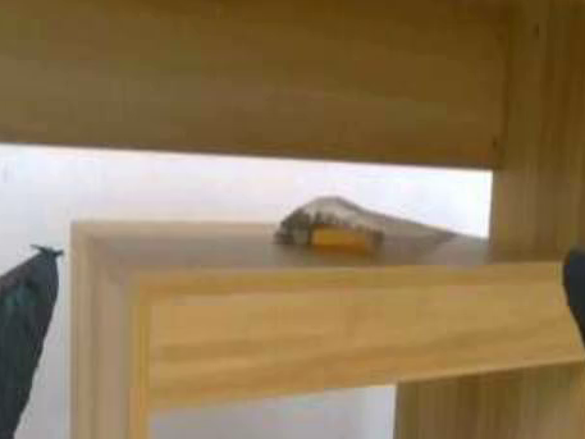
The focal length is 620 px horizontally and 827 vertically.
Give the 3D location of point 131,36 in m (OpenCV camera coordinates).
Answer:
(-0.164, -0.138, 0.635)

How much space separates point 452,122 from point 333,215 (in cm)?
25.2

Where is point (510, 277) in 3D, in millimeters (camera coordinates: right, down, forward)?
(232, 47, 673)

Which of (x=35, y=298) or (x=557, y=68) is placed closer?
(x=35, y=298)

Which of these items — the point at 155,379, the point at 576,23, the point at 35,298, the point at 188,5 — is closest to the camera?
the point at 35,298

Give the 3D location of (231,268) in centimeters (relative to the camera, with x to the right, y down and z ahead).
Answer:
(-5.4, 3.3, 54.7)

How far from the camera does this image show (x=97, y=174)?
0.982 metres

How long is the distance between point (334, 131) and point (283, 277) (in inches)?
10.31

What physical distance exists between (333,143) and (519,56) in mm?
329

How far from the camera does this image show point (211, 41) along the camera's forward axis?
0.681 m

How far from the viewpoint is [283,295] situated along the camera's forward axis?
554mm

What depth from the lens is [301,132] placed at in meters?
0.757

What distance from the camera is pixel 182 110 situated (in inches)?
26.46

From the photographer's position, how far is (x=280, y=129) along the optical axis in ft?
2.433

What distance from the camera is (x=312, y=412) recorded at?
1.153m

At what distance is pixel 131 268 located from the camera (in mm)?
529

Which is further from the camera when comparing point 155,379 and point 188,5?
point 188,5

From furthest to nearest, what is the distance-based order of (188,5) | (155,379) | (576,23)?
(576,23), (188,5), (155,379)

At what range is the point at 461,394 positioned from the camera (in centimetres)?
92.4

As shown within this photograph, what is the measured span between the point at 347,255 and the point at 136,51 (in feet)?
0.879

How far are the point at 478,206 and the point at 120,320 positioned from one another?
2.988ft

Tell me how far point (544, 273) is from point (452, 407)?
302mm

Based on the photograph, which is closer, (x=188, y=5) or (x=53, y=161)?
(x=188, y=5)
